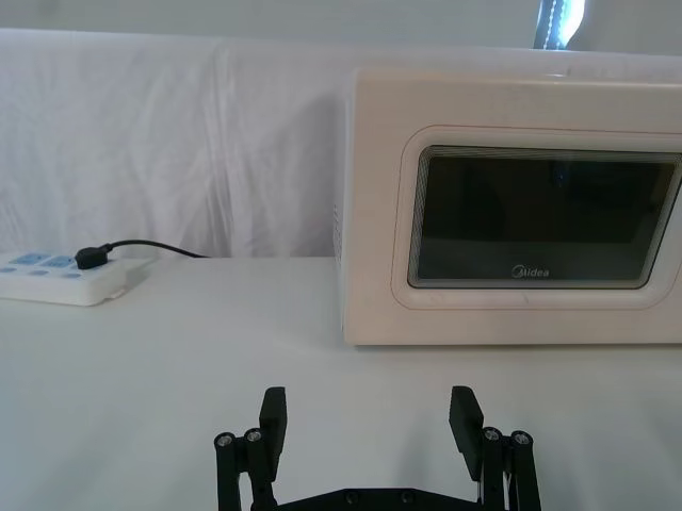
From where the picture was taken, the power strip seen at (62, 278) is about 18 in away.
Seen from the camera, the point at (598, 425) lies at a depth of 13 in.
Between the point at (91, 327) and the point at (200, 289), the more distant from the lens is the point at (200, 289).
